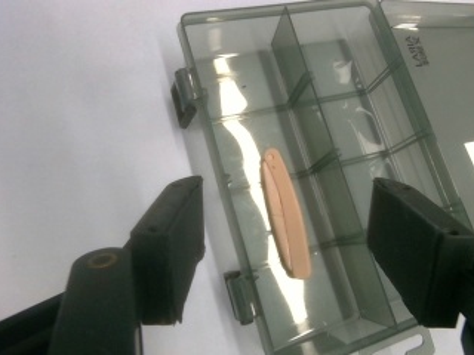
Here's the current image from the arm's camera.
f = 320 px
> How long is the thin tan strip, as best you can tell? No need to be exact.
I'd say 80 mm.
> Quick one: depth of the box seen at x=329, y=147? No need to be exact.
That's 181 mm.
